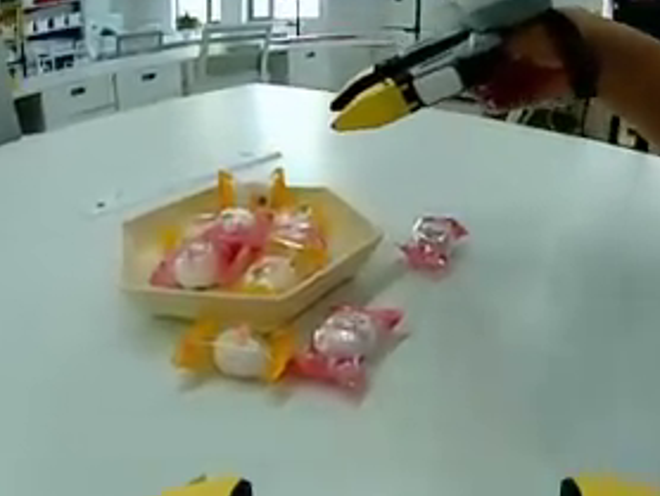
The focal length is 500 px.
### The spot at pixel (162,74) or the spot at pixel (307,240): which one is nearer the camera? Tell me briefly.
The spot at pixel (307,240) sits closer.

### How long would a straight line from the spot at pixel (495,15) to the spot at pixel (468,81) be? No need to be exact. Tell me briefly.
Close to 0.05 m.

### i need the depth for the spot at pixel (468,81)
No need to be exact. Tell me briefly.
0.32 m, roughly.

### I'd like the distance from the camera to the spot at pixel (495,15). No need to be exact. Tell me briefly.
The depth is 0.30 m.

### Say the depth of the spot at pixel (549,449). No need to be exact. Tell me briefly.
Approximately 0.22 m.

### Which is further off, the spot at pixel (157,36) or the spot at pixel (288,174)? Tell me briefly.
The spot at pixel (157,36) is deeper.

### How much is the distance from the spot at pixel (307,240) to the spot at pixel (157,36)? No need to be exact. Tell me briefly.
Close to 4.29 m.

